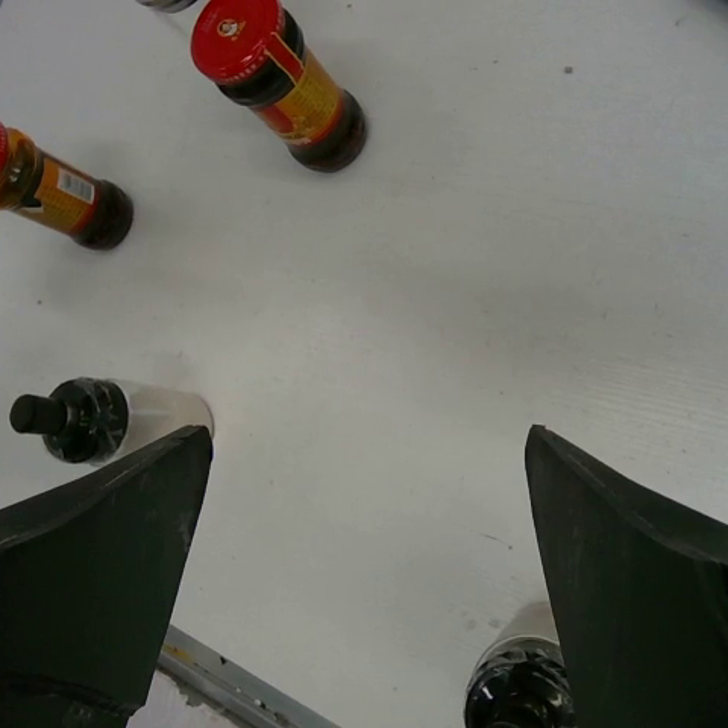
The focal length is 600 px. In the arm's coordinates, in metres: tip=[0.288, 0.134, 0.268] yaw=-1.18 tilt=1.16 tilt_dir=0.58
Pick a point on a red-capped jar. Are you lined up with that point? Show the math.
Red-capped jar: pixel (247, 41)
Going straight down, the gripper lands at: (539, 485)
Error right in the image ≈ -0.135 m
Error up in the image ≈ 0.258 m
Image right, in the arm's axes = (cos(yaw), sin(yaw)) = (cos(-1.18), sin(-1.18)) = (0.381, -0.925)
Image up, in the arm's axes = (-sin(yaw), cos(yaw)) = (0.925, 0.381)
Move = error right · image right + error up · image up = -0.135 · (0.381, -0.925) + 0.258 · (0.925, 0.381) = (0.187, 0.223) m
Target = tip + move = (0.288, 0.134) + (0.187, 0.223) = (0.475, 0.357) m
Length of the move = √(0.187² + 0.223²) = 0.291 m
Lined up (within 0.02 m)? 0.291 ≥ 0.02, so no
